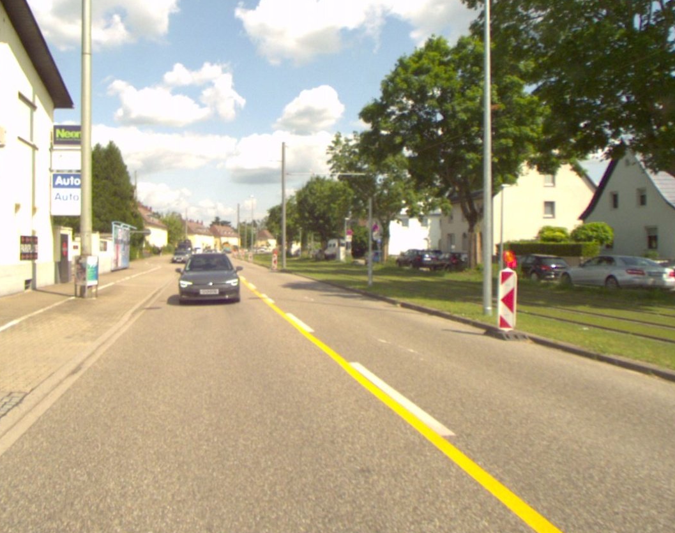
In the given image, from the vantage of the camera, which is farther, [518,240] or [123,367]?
[518,240]

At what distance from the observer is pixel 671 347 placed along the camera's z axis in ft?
36.7

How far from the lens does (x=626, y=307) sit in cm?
1841

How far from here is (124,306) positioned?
50.3 feet

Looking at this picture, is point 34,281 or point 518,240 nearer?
point 34,281

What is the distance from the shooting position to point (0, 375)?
22.9ft

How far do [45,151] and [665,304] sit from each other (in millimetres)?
20225

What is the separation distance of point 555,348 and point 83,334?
825 cm

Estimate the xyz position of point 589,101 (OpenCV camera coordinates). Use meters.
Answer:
(7.88, -5.47, 21.18)

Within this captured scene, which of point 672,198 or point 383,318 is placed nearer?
point 383,318

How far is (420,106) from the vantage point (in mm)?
34144

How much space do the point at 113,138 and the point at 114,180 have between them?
4.96m

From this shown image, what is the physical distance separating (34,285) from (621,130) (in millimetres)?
19960

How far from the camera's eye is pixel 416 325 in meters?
13.1

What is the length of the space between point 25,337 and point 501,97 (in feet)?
94.5

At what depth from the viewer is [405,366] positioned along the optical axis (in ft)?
27.6

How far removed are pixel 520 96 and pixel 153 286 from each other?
21593 mm

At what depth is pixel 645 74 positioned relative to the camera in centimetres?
1776

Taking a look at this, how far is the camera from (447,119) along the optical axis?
33.6 m

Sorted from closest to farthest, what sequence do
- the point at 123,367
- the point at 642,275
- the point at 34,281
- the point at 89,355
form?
the point at 123,367
the point at 89,355
the point at 34,281
the point at 642,275

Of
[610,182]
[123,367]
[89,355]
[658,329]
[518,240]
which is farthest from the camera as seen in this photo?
[518,240]

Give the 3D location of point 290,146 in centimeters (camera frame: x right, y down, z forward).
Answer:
(-426, -959, 4628)

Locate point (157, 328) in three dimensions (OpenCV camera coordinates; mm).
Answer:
(-3990, 1339, 12070)
